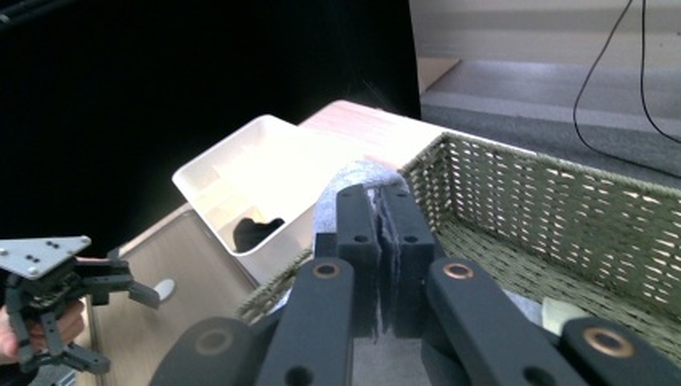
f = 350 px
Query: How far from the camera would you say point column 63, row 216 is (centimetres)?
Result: around 118.5 centimetres
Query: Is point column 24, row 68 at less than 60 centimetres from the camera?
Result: no
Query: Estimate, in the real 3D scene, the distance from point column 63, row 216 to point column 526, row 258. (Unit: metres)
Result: around 1.410 metres
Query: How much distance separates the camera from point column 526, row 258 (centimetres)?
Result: around 34.2 centimetres
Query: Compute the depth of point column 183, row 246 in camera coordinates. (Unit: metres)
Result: around 0.545 metres
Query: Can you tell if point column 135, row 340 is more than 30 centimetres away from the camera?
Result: yes
